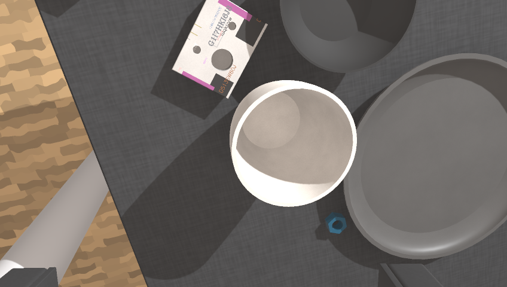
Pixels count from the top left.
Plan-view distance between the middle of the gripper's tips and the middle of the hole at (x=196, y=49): 0.06 m
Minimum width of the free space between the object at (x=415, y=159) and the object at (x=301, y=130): 0.04 m
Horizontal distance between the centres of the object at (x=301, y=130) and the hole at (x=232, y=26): 0.09 m
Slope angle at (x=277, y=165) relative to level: 75 deg
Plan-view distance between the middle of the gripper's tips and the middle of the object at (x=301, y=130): 0.07 m
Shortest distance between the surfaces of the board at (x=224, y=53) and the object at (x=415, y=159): 0.12 m
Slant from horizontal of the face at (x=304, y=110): 70 deg
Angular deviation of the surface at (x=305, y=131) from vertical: 20 deg
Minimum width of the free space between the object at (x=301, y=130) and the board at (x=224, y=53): 0.01 m
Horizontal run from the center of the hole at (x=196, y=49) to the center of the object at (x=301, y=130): 0.09 m
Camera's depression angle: 70 deg
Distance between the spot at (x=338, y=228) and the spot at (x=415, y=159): 0.11 m
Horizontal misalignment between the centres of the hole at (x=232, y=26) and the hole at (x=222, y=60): 0.03 m
